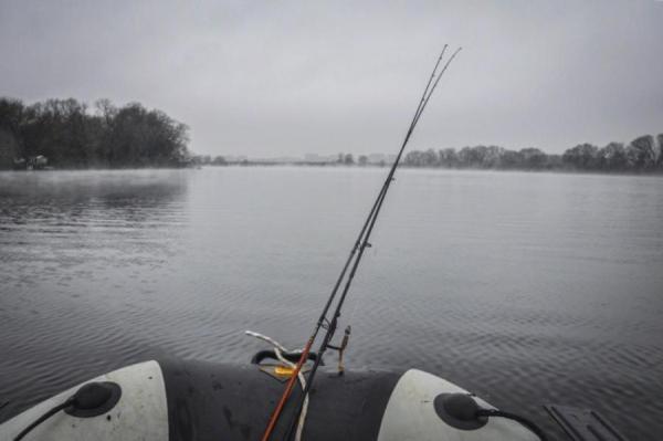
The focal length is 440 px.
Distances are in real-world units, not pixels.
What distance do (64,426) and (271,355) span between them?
1.42 m

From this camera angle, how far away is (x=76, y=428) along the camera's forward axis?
2.42 meters

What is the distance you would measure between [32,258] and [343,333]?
8611mm

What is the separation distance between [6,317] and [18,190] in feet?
107

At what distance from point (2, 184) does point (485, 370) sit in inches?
1944

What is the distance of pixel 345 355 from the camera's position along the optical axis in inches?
238

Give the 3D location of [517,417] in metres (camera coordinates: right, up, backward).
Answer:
(1.06, -1.12, -2.50)

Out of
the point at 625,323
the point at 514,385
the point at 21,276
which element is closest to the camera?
the point at 514,385

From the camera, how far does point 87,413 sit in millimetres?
2500

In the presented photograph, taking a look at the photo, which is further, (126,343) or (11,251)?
(11,251)

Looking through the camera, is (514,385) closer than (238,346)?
Yes

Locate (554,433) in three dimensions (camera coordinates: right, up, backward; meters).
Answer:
(2.17, -2.08, -4.30)

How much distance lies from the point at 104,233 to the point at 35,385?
11103 millimetres

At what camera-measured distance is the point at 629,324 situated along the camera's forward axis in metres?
7.32

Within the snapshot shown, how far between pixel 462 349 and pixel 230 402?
415 cm

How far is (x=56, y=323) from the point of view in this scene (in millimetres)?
6688

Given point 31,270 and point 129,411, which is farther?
point 31,270

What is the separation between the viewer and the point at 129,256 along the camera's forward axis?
11.5 m

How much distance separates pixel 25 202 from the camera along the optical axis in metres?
24.3

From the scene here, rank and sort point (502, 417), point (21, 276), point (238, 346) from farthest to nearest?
1. point (21, 276)
2. point (238, 346)
3. point (502, 417)

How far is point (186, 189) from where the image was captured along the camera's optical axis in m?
40.8

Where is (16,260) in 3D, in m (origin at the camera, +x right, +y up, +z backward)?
(-7.63, -0.96, -10.64)

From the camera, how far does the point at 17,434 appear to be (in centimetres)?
232
